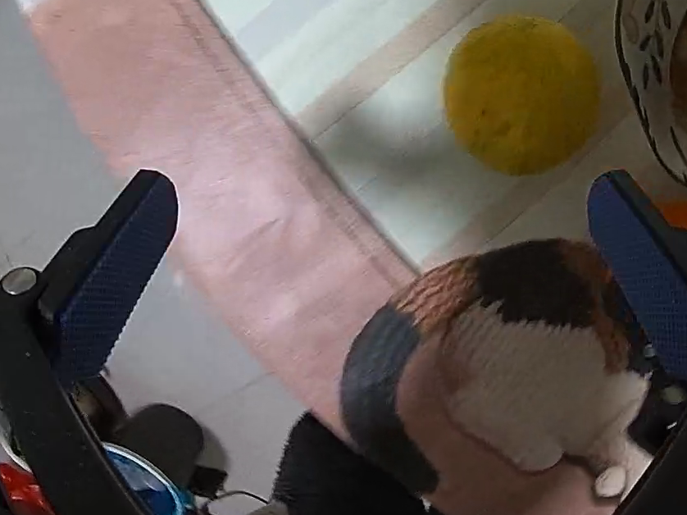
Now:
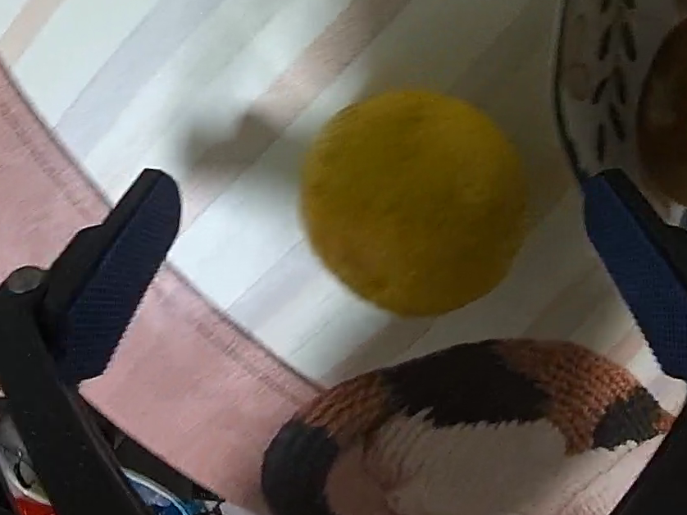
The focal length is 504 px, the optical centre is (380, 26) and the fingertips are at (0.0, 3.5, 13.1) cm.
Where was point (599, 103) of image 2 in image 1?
[645, 51]
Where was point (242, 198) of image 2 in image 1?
[384, 99]
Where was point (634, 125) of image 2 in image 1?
[668, 67]
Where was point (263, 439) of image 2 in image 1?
[356, 325]
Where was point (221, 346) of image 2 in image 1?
[343, 227]
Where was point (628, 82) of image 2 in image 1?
[664, 42]
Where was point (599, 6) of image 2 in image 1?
out of view
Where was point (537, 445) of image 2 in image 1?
[582, 357]
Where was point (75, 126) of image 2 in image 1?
[252, 38]
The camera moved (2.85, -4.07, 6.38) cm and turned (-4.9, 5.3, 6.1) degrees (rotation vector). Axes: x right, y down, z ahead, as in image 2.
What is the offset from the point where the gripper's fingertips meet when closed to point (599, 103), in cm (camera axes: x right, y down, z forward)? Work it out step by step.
Match in image 1: (645, 51)
Lens distortion: large, but it has little effect on this depth
Corrected for the turn = (645, 51) rotated by (4.9, -5.3, -6.1) degrees = (587, -17)
Parallax in y = -17 - 103 = -120 px
Pixels from centre = -17 - 26 = -43 px
Depth = (focal length * move down - pixels from centre * move ahead) / parallax = (504 * (-4.07) - (-43) * 6.38) / (-120) = (-2051.28 - (-274.34)) / (-120) = -1776.94 / (-120) = 14.8 cm
Right of the camera: about 7.0 cm
Down from the camera: about 2.5 cm
Offset = (right, down, depth) - fingertips = (7.0, 2.5, 14.8) - (0.0, 3.5, 13.1) = (7.0, -1.0, 1.7) cm
If I closed now, would that point be between the fingertips? no
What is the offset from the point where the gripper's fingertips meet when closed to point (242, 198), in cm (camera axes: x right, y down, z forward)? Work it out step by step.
Match in image 1: (384, 99)
Lens distortion: too large to triangulate
Depth by eye: about 14.8 cm
Right of the camera: about -4.4 cm
Down from the camera: about 5.4 cm
Offset = (right, down, depth) - fingertips = (-4.4, 5.4, 14.8) - (0.0, 3.5, 13.1) = (-4.4, 1.9, 1.7) cm
If I closed now, would that point be between the fingertips? no
